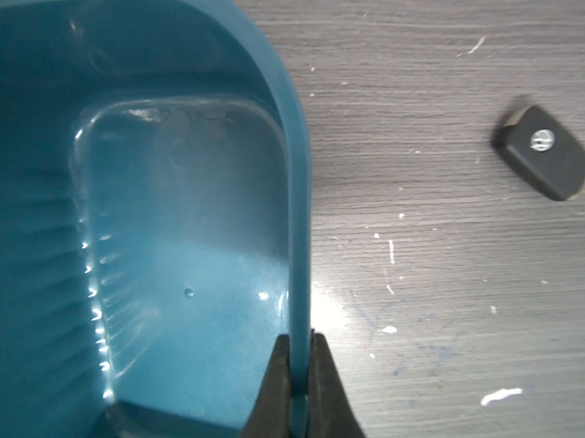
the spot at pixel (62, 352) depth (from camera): 15.9 centimetres.
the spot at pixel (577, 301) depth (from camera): 19.2 centimetres.
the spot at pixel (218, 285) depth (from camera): 16.2 centimetres.
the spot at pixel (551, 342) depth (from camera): 19.7 centimetres.
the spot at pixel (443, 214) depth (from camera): 17.3 centimetres.
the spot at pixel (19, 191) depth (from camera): 13.6 centimetres.
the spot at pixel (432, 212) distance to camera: 17.2 centimetres.
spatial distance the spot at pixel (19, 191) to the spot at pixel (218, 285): 11.9 centimetres.
